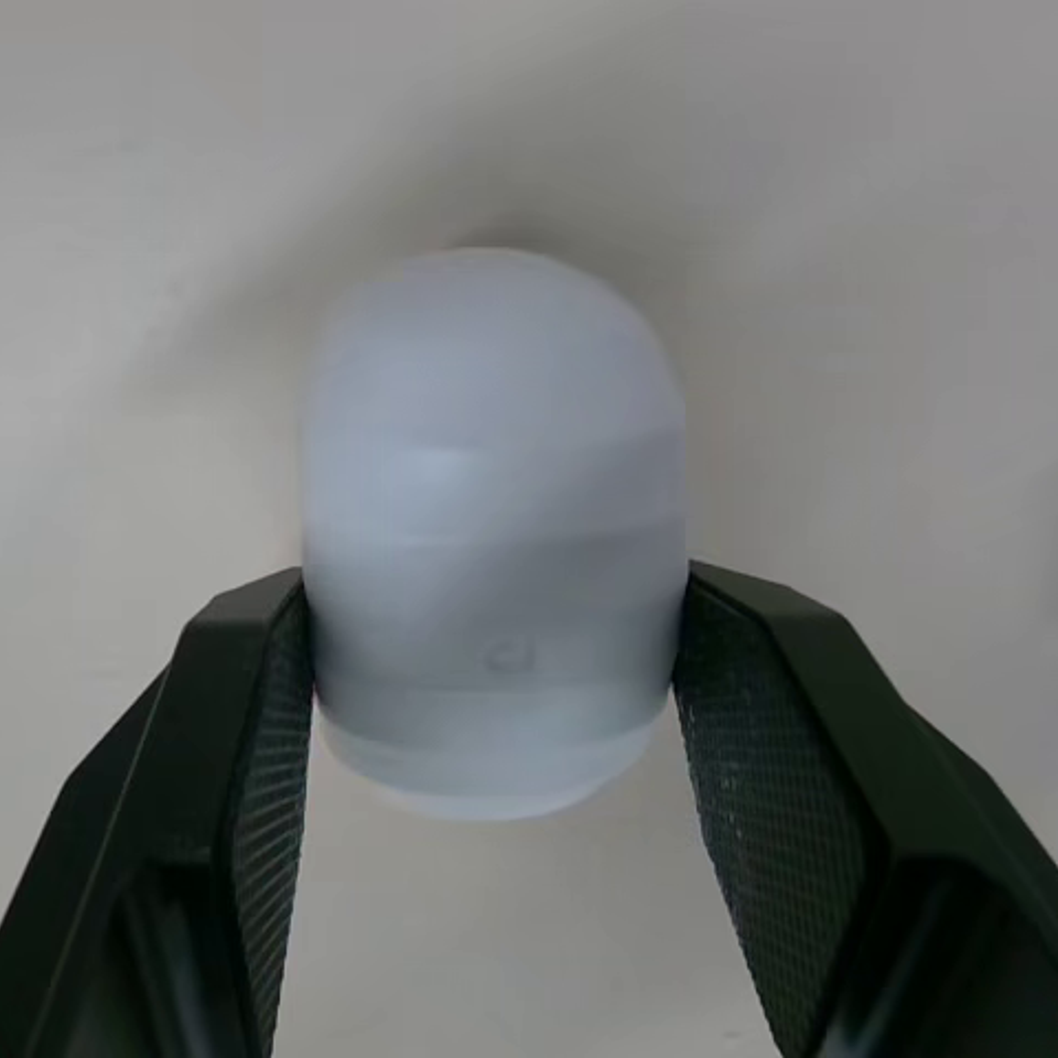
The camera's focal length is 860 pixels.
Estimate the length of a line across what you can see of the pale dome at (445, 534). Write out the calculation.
Actual span ~ 3.8 cm
Edge pixels: (303, 534), (684, 534)
Span in the image = 684 - 303 = 381 px
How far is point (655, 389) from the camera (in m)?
0.083
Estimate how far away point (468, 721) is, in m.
0.083
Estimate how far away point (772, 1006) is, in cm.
7.2
